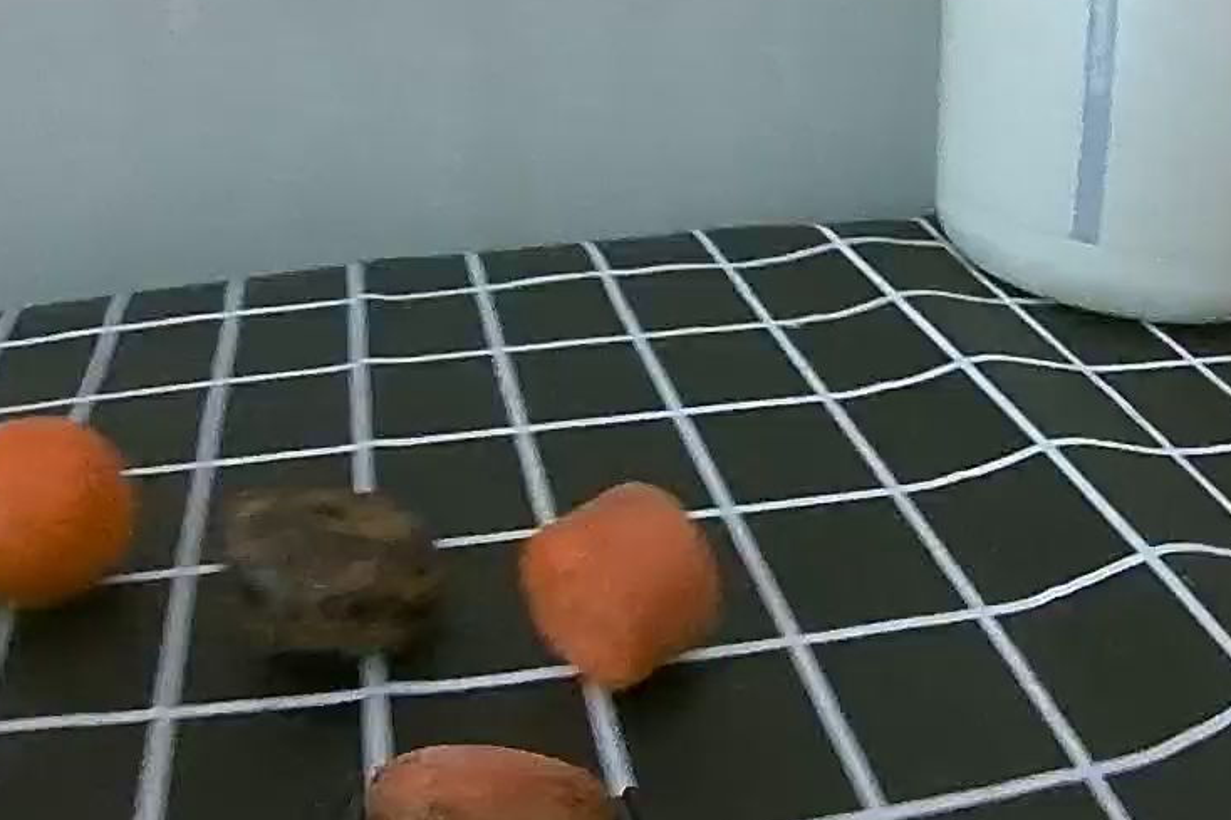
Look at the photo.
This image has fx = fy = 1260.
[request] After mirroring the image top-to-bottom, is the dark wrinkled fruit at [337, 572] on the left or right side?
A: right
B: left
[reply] B
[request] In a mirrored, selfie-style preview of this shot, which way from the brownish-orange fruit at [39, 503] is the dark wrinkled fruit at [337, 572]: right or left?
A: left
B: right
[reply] A
